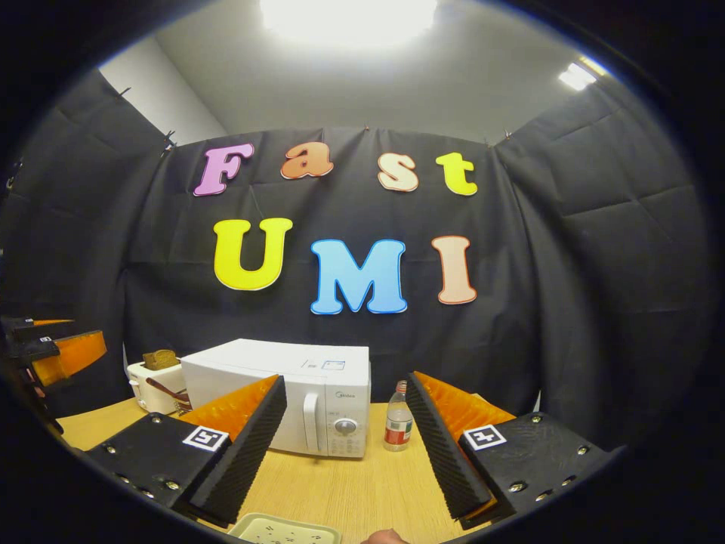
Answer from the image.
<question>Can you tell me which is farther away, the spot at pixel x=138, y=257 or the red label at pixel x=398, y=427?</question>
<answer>spot at pixel x=138, y=257</answer>
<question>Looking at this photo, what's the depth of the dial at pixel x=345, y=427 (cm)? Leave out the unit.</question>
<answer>37.0</answer>
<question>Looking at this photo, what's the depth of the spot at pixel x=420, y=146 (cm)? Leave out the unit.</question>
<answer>108.9</answer>
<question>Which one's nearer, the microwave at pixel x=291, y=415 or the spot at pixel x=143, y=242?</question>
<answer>microwave at pixel x=291, y=415</answer>
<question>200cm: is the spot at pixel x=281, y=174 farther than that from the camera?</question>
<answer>No.</answer>
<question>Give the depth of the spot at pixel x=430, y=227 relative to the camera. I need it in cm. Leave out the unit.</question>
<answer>97.8</answer>
